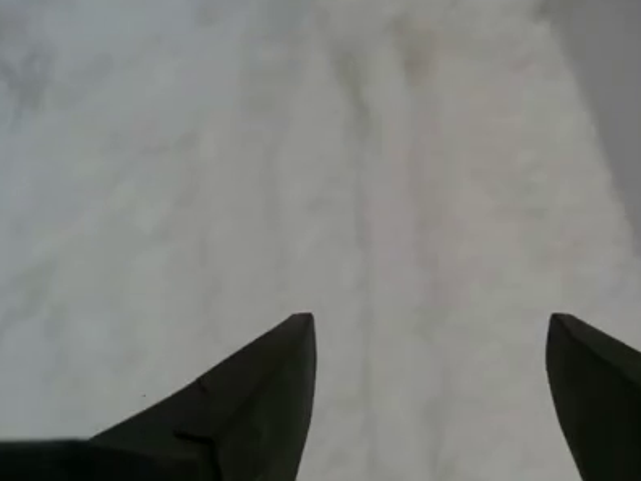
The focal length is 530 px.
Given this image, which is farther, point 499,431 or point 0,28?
point 0,28

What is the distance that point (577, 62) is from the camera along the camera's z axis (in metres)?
0.315

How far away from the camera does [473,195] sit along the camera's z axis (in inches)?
11.13

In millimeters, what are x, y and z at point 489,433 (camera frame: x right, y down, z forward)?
(80, 91, 238)

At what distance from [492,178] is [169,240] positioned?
0.596 feet

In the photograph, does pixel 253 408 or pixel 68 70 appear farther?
pixel 68 70

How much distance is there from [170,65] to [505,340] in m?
0.259

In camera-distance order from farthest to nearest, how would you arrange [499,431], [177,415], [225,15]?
[225,15] → [499,431] → [177,415]

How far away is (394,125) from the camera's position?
30.5 cm

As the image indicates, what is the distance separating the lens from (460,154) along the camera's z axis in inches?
11.51

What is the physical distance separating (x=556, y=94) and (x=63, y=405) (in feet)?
1.050

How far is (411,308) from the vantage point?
264 mm

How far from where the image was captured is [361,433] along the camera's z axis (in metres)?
0.245

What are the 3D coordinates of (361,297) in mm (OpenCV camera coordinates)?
(22, 29, 270)

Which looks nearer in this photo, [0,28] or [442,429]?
[442,429]

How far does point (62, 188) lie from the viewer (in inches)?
12.69

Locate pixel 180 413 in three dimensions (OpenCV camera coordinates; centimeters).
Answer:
(-1.7, 2.1, 6.6)

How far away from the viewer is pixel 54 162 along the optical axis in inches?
13.01

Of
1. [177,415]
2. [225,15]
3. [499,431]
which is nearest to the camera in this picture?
[177,415]

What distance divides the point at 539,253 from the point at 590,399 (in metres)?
0.202

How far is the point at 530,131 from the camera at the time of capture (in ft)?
0.970

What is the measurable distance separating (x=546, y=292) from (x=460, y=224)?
57mm

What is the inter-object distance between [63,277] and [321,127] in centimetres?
16.4
